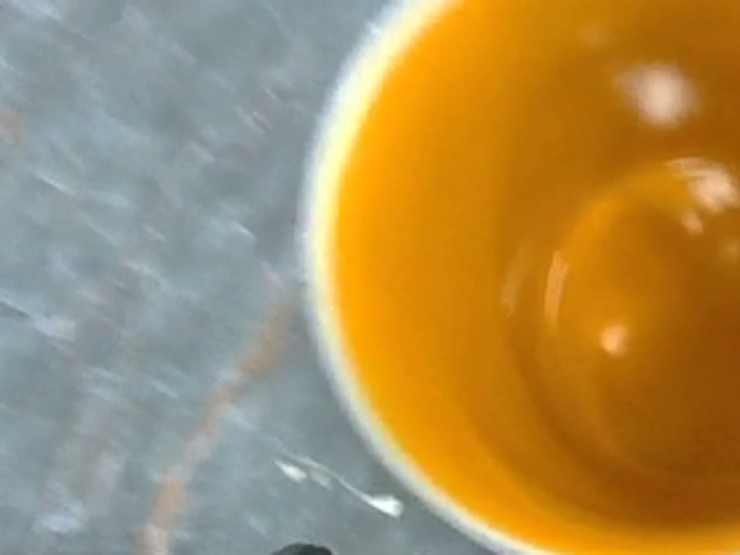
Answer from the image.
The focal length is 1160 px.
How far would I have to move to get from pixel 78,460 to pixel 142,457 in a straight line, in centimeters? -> Somewhere around 1.7 cm.
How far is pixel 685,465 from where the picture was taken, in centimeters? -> I'd estimate 24.6 cm.
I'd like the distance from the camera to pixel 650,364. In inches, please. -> The camera is 9.9 in from pixel 650,364.
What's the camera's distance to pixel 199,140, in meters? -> About 0.308 m.
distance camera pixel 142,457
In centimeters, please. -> Looks like 30.4 cm.
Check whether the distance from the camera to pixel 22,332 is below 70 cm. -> yes
